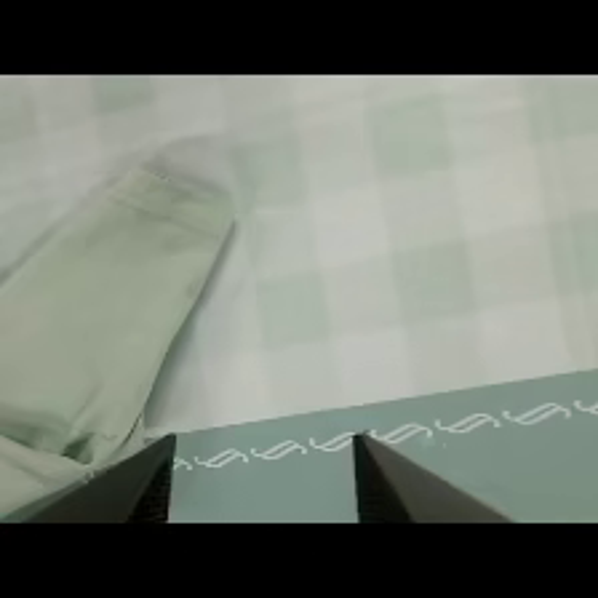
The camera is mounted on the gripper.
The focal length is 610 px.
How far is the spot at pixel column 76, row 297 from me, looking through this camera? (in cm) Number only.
37.3
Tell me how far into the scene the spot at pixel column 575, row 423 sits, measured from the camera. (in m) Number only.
0.316
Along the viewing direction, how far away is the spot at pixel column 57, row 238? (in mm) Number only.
375
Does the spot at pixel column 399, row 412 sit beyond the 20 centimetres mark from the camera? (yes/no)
yes
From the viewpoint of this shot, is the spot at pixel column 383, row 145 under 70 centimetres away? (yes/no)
yes
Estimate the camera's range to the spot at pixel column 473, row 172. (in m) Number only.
0.328
